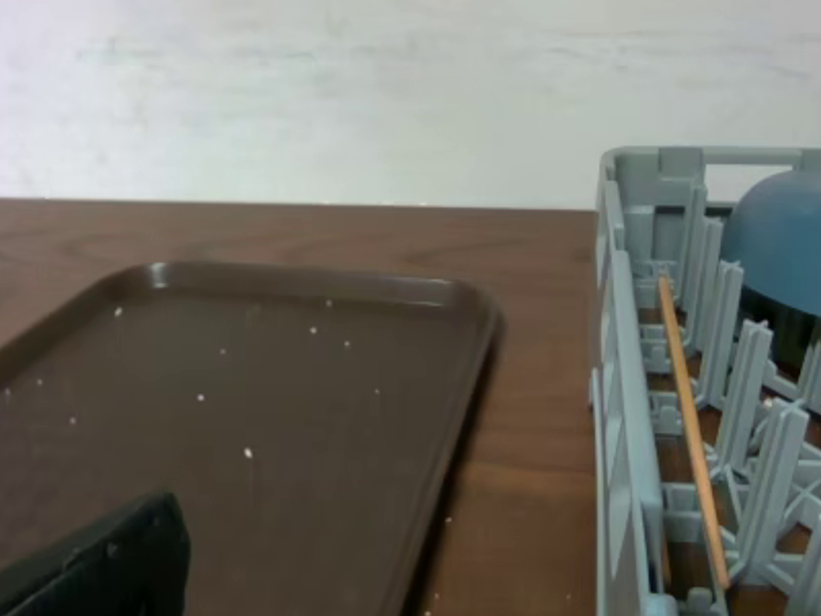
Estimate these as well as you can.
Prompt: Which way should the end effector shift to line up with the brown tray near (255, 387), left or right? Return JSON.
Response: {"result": "left"}

